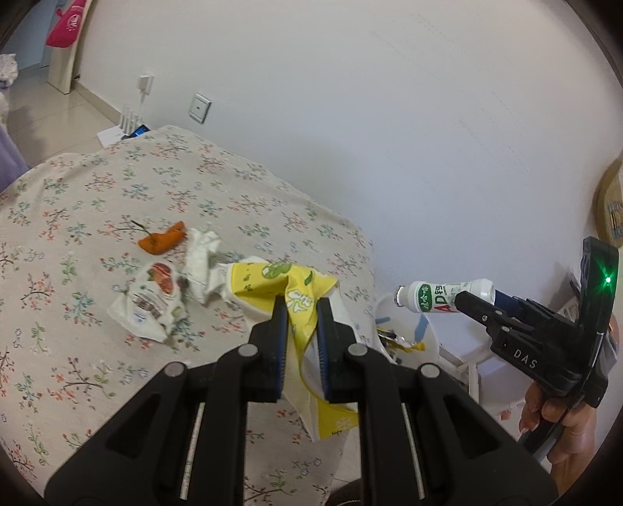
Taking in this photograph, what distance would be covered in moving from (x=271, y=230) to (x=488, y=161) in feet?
1.84

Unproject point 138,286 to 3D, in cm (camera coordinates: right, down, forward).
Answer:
(-17.8, 4.5, 21.4)

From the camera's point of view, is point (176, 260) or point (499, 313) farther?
point (176, 260)

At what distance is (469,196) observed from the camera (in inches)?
20.15

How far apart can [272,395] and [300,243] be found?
1.145ft

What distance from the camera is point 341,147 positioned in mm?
595

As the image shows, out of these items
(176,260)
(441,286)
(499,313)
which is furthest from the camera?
(176,260)

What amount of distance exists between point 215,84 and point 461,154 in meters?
0.76

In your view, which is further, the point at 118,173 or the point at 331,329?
the point at 118,173

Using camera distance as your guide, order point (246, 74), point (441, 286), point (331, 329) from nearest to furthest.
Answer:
point (331, 329) → point (441, 286) → point (246, 74)

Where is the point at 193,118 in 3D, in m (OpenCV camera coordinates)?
(-0.385, -0.447, 0.704)

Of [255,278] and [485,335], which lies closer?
[255,278]

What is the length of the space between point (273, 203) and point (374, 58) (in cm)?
44.8

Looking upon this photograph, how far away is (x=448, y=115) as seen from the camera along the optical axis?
0.44 m

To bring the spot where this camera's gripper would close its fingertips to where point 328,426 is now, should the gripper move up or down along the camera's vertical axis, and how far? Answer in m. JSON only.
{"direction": "down", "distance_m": 0.066}

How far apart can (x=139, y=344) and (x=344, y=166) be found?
0.60m

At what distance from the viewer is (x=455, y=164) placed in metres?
0.49

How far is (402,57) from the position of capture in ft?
1.34

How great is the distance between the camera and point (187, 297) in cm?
25.0

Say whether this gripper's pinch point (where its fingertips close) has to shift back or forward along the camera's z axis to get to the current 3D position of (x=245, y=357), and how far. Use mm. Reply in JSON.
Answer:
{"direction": "back", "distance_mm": 61}

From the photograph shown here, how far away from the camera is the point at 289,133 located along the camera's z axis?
2.055ft

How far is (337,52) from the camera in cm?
46.2

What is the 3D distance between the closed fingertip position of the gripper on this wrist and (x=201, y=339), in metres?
0.16

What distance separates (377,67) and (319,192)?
0.39 m

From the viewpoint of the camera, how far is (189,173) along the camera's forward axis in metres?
0.39

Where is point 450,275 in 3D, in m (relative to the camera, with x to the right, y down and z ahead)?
(0.462, 0.096, 0.637)

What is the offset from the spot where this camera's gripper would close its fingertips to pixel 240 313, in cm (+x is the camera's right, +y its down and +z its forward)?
(-7.3, 4.7, 14.1)
